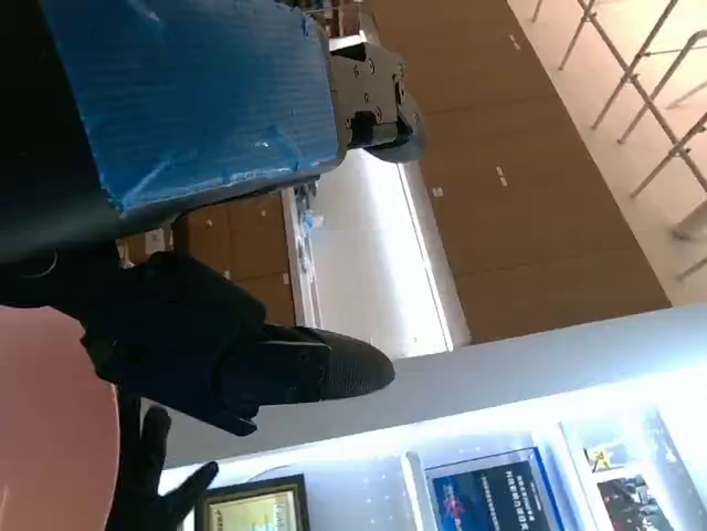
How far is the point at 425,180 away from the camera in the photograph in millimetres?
2078

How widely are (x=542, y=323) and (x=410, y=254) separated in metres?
0.648

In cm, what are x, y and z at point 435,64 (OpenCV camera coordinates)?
(45.7, -111.0, 235.2)

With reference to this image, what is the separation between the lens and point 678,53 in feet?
8.397

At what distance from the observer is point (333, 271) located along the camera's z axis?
79.93 inches

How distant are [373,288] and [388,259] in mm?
157

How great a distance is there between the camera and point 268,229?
191.2 centimetres

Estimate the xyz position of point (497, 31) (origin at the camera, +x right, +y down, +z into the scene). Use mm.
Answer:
(835, -1357, 2464)

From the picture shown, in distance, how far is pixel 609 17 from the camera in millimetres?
2743

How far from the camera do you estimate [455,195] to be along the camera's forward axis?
2.047 m

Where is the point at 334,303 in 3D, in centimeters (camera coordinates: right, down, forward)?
(-8.2, 16.1, 198.0)

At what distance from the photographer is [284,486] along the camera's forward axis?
98.9 centimetres

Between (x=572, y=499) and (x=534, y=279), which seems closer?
(x=572, y=499)

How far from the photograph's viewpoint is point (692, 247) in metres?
2.268

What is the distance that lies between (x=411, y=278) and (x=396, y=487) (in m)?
1.041

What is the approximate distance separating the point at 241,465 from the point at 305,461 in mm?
174

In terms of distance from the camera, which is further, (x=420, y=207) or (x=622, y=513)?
(x=420, y=207)

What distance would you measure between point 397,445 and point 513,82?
2.031 metres

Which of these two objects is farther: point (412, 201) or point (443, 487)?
point (412, 201)

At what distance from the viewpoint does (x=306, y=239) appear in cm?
204.8

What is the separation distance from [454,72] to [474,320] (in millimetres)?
1377
